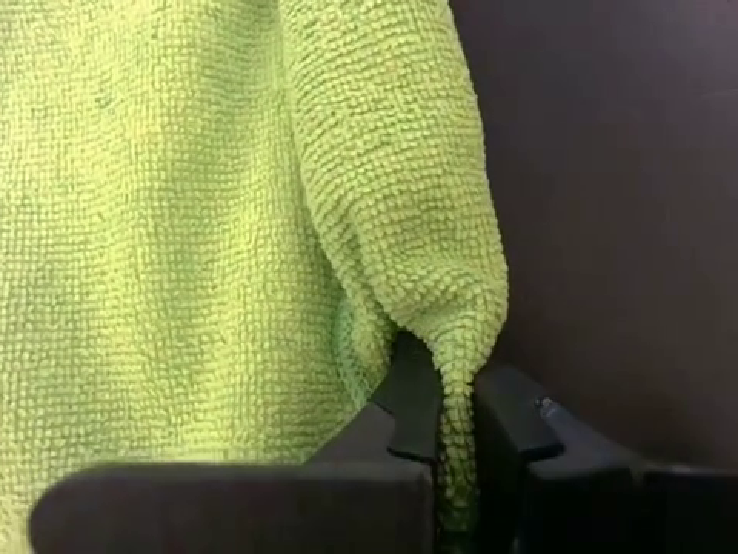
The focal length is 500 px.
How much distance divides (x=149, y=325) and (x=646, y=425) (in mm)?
107

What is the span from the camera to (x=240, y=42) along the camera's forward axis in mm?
125

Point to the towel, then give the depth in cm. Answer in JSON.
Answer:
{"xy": [452, 377], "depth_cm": 8.2}

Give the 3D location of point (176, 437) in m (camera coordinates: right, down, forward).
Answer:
(-0.041, 0.034, 0.108)

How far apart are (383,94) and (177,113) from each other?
0.177 feet

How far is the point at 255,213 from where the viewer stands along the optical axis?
0.115m

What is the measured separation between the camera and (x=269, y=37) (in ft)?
0.415

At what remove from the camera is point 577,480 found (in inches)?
1.93

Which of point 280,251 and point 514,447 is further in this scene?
point 280,251

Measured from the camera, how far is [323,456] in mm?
61

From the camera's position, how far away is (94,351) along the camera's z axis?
11.4cm

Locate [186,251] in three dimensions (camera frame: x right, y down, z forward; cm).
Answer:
(-4.1, -0.6, 11.6)

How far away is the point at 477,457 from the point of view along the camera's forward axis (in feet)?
0.261

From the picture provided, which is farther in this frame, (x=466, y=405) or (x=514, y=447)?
(x=466, y=405)

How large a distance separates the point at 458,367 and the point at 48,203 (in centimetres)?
10.4

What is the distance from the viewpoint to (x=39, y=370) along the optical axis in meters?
0.112

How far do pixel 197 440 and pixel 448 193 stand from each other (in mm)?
73

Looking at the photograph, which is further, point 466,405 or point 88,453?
point 88,453
